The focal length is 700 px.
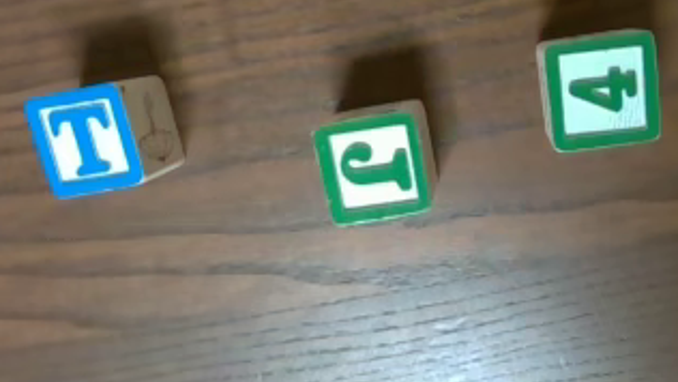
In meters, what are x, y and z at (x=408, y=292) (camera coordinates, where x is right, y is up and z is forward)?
(0.025, -0.036, 0.241)

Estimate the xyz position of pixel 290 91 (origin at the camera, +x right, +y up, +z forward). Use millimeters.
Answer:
(-14, 32, 233)

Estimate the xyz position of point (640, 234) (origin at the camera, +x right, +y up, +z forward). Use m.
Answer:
(0.100, -0.014, 0.219)

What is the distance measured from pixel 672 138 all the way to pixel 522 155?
0.048 m

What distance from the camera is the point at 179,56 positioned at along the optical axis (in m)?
0.238

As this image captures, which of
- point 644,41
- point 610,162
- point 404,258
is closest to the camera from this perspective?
point 644,41

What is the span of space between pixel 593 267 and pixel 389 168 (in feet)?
0.267

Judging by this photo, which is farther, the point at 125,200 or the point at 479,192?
the point at 125,200

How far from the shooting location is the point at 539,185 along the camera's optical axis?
22.3 cm

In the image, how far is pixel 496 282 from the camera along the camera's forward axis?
0.233 m

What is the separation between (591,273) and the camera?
226 millimetres

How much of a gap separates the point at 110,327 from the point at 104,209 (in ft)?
0.148

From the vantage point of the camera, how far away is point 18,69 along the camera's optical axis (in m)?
0.251

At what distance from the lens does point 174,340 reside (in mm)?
264

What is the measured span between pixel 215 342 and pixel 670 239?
165 mm

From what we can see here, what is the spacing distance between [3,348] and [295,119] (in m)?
0.146

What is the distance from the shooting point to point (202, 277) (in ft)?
0.839

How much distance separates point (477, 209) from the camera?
229 millimetres

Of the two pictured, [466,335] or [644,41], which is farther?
[466,335]

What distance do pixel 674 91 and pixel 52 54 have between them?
20.1 cm

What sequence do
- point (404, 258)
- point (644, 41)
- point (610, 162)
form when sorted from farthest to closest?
point (404, 258), point (610, 162), point (644, 41)

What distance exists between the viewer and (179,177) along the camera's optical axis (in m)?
0.248
